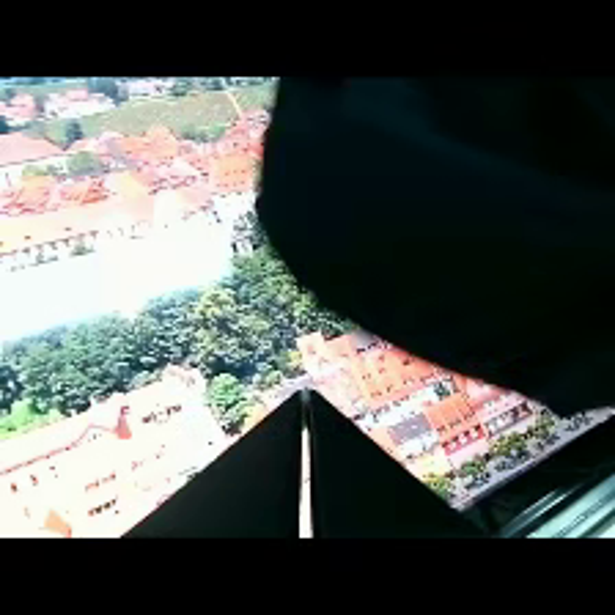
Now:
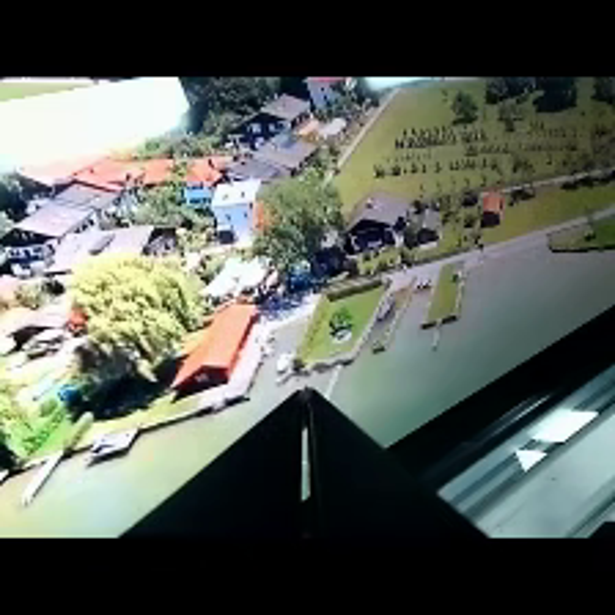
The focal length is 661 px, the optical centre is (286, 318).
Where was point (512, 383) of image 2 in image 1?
[519, 487]
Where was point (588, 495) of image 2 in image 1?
out of view
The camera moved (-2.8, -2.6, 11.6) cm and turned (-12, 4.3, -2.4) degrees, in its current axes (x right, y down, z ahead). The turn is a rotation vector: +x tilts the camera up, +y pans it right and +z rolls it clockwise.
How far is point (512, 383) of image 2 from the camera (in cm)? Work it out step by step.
In image 1: (519, 487)
Lens distortion: small
Without the rotation = (519, 487) rotated by (12, -4.3, 2.4) degrees = (454, 351)
Parallax in x = 454 − 512 = -58 px
Pixels from centre = 454 − 286 = 168 px
Depth = (focal length × move right − pixels from centre × move ahead) ÷ parallax = (661 × (-2.8) − 168 × 11.6) ÷ (-58) = (-1850.8 − 1948.8) ÷ (-58) = -3799.6 ÷ (-58) = 65.5 cm
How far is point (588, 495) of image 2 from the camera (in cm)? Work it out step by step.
In image 1: out of view, so can't triangulate
Depth by eye ≈ 69.8 cm
